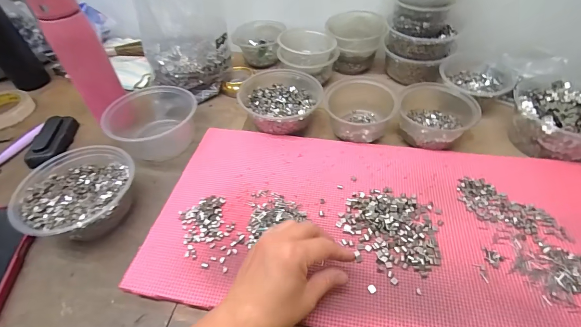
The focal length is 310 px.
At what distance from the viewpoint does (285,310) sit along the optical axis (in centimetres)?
24.8

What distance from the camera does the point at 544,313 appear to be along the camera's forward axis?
0.982 feet

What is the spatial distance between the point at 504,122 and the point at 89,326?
63.8 cm

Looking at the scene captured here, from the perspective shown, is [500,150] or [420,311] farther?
[500,150]

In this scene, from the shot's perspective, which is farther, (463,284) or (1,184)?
(1,184)

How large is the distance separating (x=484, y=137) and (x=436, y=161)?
0.114 m

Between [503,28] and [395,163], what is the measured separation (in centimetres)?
41.8

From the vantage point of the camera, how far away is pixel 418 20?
51.9cm

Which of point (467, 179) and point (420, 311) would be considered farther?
point (467, 179)

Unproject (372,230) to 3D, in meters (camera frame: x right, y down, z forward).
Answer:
(0.098, 0.080, 0.365)

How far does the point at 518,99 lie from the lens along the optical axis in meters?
0.454

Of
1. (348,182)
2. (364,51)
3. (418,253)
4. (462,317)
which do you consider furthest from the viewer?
(364,51)

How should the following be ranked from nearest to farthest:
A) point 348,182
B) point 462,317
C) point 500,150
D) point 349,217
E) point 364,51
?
point 462,317 → point 349,217 → point 348,182 → point 500,150 → point 364,51

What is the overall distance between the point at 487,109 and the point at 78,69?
63.9 centimetres

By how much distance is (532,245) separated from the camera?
34.6 cm

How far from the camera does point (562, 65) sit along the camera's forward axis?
0.544 meters

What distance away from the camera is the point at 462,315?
1.001 feet

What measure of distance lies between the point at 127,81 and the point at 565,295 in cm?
75.4

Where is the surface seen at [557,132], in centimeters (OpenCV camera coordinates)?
(36.0, -4.1, 41.1)

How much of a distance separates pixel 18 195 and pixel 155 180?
157 mm

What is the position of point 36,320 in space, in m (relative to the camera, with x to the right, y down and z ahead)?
(-0.274, 0.169, 0.330)

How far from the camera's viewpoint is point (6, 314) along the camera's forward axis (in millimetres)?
333

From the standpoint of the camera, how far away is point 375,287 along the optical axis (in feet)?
1.054
